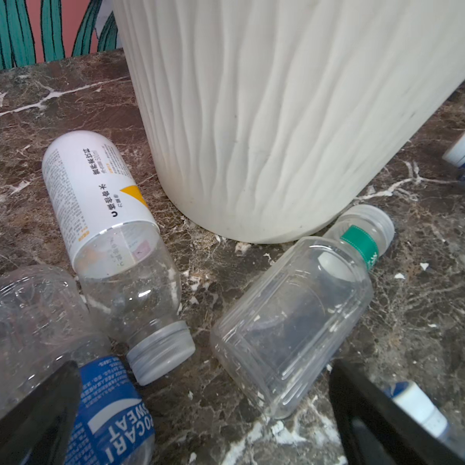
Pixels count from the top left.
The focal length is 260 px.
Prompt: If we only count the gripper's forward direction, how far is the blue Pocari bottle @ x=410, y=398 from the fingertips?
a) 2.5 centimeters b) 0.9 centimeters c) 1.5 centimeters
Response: a) 2.5 centimeters

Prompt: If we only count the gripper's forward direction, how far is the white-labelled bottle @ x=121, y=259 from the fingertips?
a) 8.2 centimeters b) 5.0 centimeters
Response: a) 8.2 centimeters

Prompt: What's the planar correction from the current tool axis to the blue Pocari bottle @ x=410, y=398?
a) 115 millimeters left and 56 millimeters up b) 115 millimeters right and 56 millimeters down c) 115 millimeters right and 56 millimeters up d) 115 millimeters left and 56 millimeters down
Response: b) 115 millimeters right and 56 millimeters down

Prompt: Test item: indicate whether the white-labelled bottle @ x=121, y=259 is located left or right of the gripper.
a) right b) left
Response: b) left

